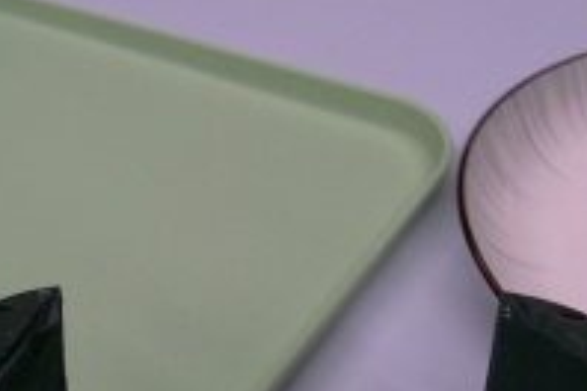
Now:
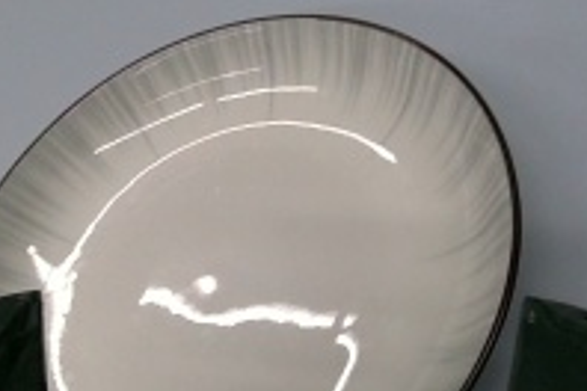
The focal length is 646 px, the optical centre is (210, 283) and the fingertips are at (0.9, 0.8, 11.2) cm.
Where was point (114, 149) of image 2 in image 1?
out of view
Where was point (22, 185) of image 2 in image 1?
[536, 97]
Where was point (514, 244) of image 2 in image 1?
out of view
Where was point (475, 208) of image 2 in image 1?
out of view
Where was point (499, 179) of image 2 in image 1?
out of view
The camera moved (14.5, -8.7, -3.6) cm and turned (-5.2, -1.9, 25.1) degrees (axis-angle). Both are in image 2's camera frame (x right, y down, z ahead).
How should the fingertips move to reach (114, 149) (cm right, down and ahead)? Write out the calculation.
Same point in image 1: out of view, so can't triangulate
Depth by eye ≈ 24.6 cm
Right of the camera = (x − centre x) × depth / focal length = (114 − 210) × 24.6 / 646 = -3.7 cm
Down from the camera = (y − centre y) × depth / focal length = (149 − 283) × 24.6 / 646 = -5.1 cm
From the fingertips = (right, down, depth) − fingertips = (-3.7, -5.1, 24.6) − (0.9, 0.8, 11.2) = (-4.6, -5.9, 13.4) cm
Is that point where the fingertips would close? no
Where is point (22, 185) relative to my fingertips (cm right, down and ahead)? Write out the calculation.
Same point in image 1: (536, 97)
Lens distortion: small
Without the rotation = (536, 97) rotated by (5.2, 1.9, -25.1) degrees = (447, -104)
Disparity in x = 447 − 22 = 425 px
Pixels from centre = 447 − 210 = 237 px
Depth = (focal length × move right − pixels from centre × move ahead) / disparity = (646 × 14.5 − 237 × (-3.6)) / 425 = (9367 − (-853.2)) / 425 = 10220.2 / 425 = 24.0 cm
Right of the camera = (x − centre x) × depth / focal length = (22 − 210) × 24.0 / 646 = -7.0 cm
Down from the camera = (y − centre y) × depth / focal length = (185 − 283) × 24.0 / 646 = -3.6 cm
From the fingertips = (right, down, depth) − fingertips = (-7.0, -3.6, 24.0) − (0.9, 0.8, 11.2) = (-7.9, -4.4, 12.8) cm
Is that point where the fingertips would close? no
